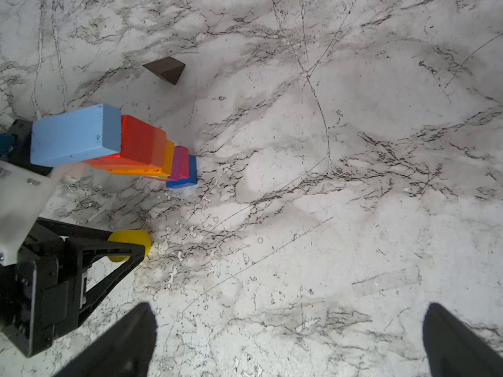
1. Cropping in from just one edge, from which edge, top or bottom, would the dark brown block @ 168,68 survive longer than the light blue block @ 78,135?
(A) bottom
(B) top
A
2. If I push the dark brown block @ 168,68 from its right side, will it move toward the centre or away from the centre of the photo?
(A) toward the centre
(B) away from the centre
B
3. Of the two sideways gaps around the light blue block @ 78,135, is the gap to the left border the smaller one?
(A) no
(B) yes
B
